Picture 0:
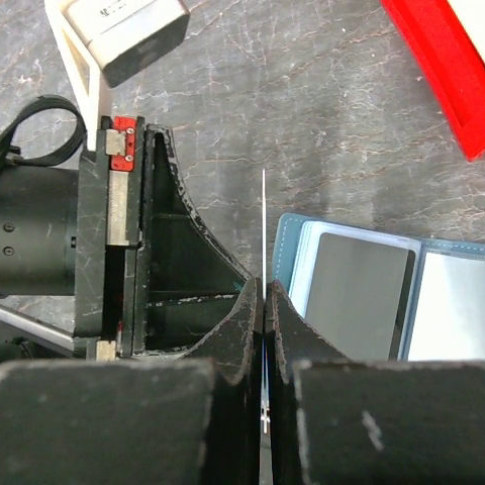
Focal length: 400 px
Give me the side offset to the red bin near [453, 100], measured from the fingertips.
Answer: right: 0.093 m
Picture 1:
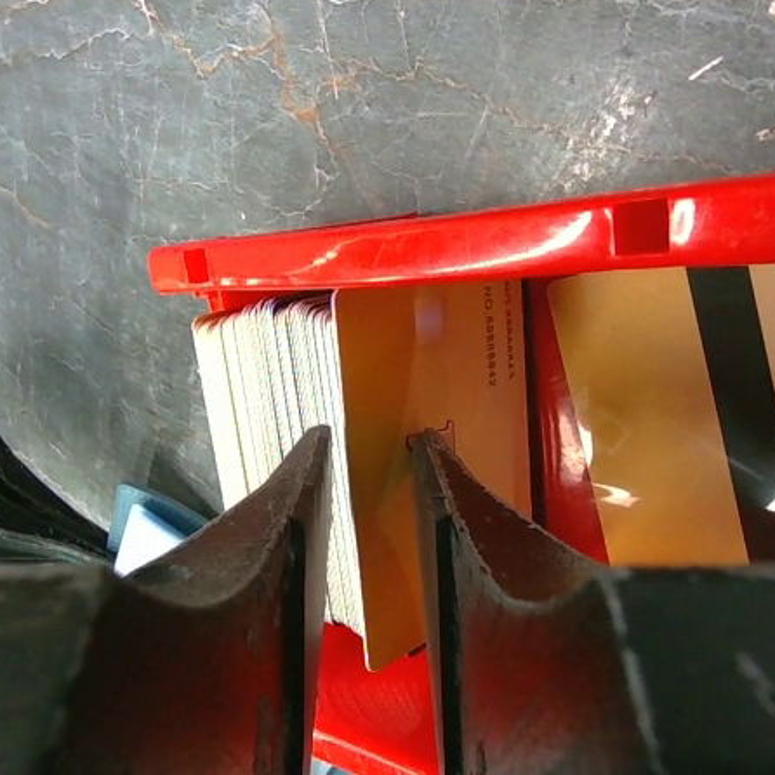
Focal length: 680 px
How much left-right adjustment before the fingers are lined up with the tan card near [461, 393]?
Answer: right: 0.021 m
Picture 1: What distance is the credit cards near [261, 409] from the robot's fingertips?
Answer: 0.026 m
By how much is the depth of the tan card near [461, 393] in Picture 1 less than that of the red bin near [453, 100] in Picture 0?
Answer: 0.040 m
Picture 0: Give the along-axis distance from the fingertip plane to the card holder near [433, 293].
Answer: 0.031 m
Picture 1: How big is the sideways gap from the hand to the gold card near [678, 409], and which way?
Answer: right: 0.071 m
